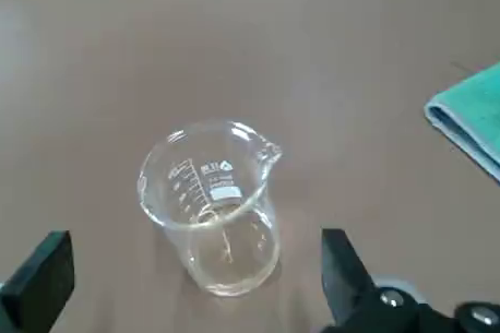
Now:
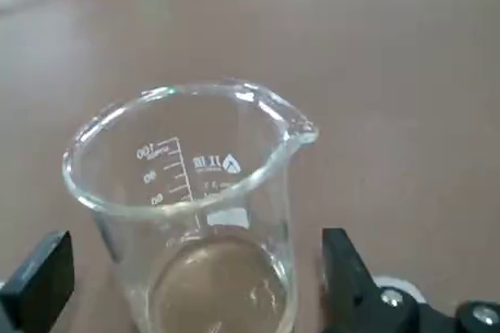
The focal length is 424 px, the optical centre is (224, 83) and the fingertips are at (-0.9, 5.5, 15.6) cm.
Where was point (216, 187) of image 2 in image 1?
[217, 180]
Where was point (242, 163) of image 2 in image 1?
[233, 165]
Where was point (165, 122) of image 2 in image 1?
[183, 152]
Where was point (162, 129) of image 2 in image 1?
[181, 156]
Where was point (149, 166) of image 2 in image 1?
[176, 180]
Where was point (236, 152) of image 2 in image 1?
[228, 159]
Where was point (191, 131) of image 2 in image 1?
[198, 152]
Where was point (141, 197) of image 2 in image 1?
[174, 199]
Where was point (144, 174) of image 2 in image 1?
[174, 185]
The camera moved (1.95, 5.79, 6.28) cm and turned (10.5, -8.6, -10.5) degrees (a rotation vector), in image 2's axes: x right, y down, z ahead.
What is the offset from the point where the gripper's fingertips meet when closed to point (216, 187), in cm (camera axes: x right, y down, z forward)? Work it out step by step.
Match in image 1: (217, 180)
Lens distortion: small
Without the rotation = (217, 180) rotated by (-10.5, 8.6, 10.5) degrees = (256, 270)
Disparity in y = 270 - 187 = 83 px
Pixels from centre = 270 - 83 = 187 px
Depth = (focal length × move down - pixels from centre × move ahead) / disparity = (424 × 5.79 - 187 × 6.28) / 83 = (2454.96 - 1174.36) / 83 = 1280.6 / 83 = 15.4 cm
Right of the camera = (x - centre x) × depth / focal length = (216 - 224) × 15.4 / 424 = -0.3 cm
Down from the camera = (y - centre y) × depth / focal length = (187 - 83) × 15.4 / 424 = 3.8 cm
Offset = (right, down, depth) - fingertips = (-0.3, 3.8, 15.4) - (-0.9, 5.5, 15.6) = (0.6, -1.7, -0.2) cm
If I closed now, would that point be between the fingertips? maybe
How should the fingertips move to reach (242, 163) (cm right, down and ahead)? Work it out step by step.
Match in image 1: (233, 165)
Lens distortion: small
Without the rotation = (233, 165) rotated by (-10.5, 8.6, 10.5) degrees = (276, 257)
Disparity in y = 257 - 163 = 94 px
Pixels from centre = 257 - 83 = 174 px
Depth = (focal length × move down - pixels from centre × move ahead) / disparity = (424 × 5.79 - 174 × 6.28) / 94 = (2454.96 - 1092.72) / 94 = 1362.24 / 94 = 14.5 cm
Right of the camera = (x - centre x) × depth / focal length = (242 - 224) × 14.5 / 424 = 0.6 cm
Down from the camera = (y - centre y) × depth / focal length = (163 - 83) × 14.5 / 424 = 2.7 cm
Offset = (right, down, depth) - fingertips = (0.6, 2.7, 14.5) - (-0.9, 5.5, 15.6) = (1.5, -2.8, -1.1) cm
If I closed now, would that point be between the fingertips? no
